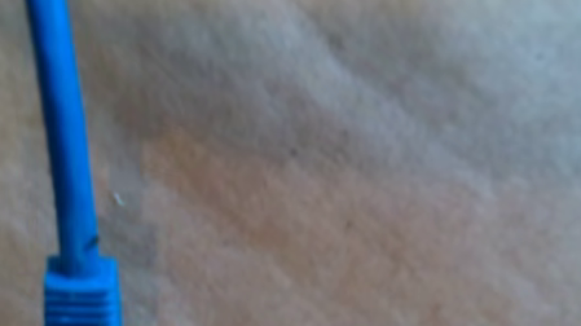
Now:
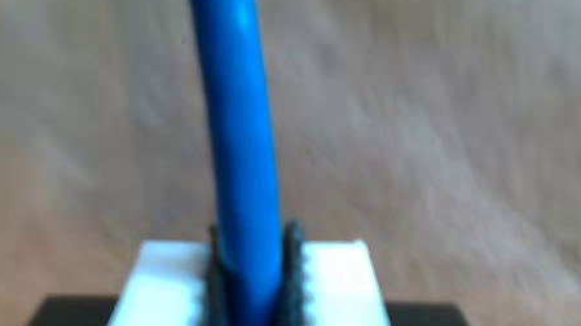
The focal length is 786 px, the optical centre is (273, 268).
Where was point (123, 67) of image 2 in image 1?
out of view
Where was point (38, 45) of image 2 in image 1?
out of view
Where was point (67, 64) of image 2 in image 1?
out of view
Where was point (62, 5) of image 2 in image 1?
out of view
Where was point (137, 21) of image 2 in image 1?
out of view
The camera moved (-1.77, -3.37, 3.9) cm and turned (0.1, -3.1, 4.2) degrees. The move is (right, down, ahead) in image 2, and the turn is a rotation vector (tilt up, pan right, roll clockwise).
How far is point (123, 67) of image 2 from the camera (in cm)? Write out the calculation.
Match in image 1: out of view, so can't triangulate
Estimated depth: about 14.1 cm
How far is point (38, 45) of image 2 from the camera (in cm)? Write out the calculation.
Match in image 1: out of view, so can't triangulate
Estimated depth: about 14.1 cm
